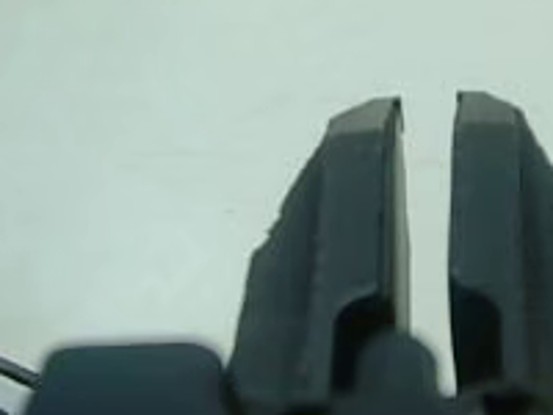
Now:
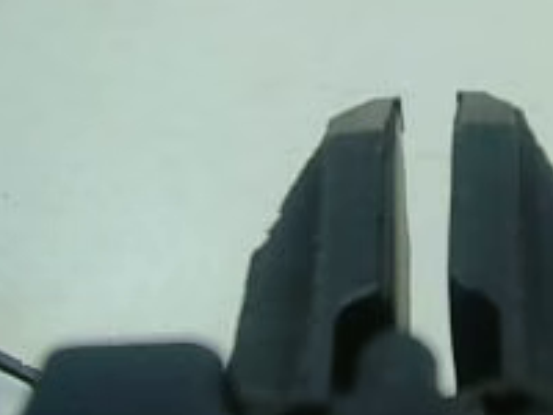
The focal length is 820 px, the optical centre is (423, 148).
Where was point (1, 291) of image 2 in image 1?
[19, 310]
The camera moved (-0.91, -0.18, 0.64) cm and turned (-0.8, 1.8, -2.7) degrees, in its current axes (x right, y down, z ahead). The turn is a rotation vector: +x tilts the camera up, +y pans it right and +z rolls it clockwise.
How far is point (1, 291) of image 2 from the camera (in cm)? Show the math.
Same point in image 1: (19, 310)
Lens distortion: small
With the camera's turn undone = (19, 310) rotated by (0.8, -1.8, 2.7) degrees = (-20, 281)
Shift in x = -20 - 1 = -21 px
Pixels from centre = -20 - 423 = -443 px
Depth = (focal length · move right - pixels from centre · move ahead) / shift = (820 · (-0.91) - (-443) · 0.64) / (-21) = (-746.2 - (-283.52)) / (-21) = -462.68 / (-21) = 22.0 cm
